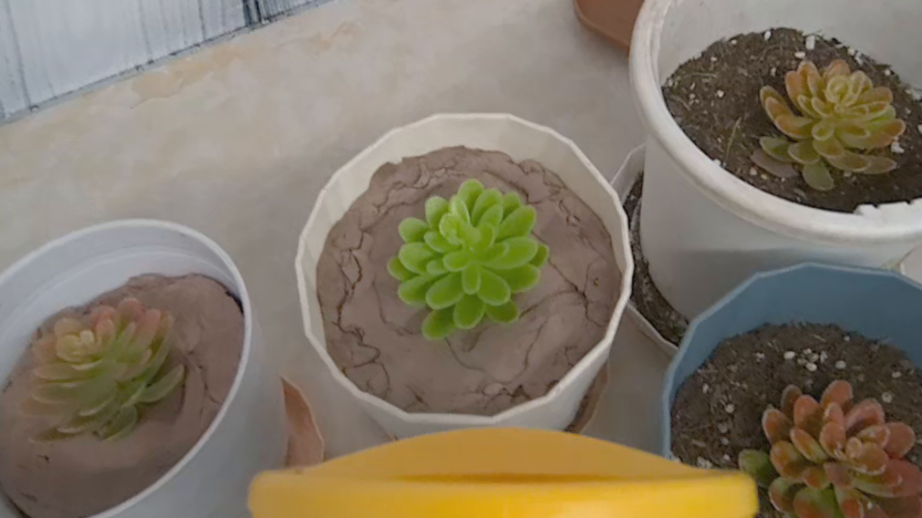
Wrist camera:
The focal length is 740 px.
How far does the camera sit from the green succulent located at [468, 260]?
Options: 559 millimeters | 294 millimeters
294 millimeters
Give me the width of the green succulent located at [468, 260], please.
Options: 59 millimeters | 32 millimeters
59 millimeters
Distance between the green succulent located at [468, 260] and the small white pot located at [511, 136] please
Options: 30 millimeters | 14 millimeters | 66 millimeters | 144 millimeters
66 millimeters
Camera-to-small white pot located at [511, 136] range?
Options: 3146 millimeters | 701 millimeters | 1485 millimeters | 331 millimeters
331 millimeters
